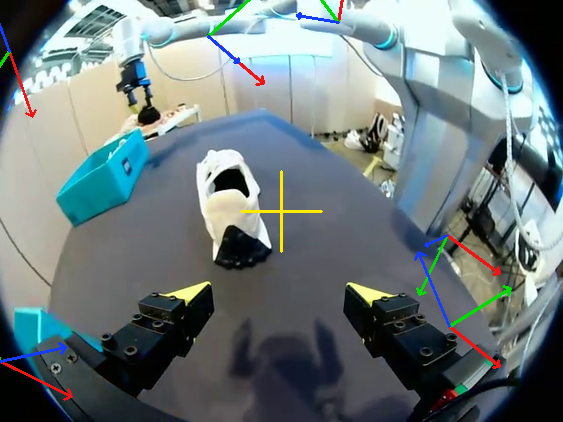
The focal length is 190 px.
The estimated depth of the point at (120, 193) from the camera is 39 cm.
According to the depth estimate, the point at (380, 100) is 224 cm from the camera.
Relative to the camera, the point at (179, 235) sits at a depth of 32 cm.
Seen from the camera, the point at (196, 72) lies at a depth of 149 cm.
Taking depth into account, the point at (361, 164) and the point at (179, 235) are 214 cm apart.
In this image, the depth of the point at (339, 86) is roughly 198 cm.
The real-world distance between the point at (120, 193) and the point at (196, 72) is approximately 198 cm.
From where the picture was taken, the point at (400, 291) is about 22 cm away.
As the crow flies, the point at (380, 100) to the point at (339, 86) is 85 cm.
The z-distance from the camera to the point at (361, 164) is 201 cm.
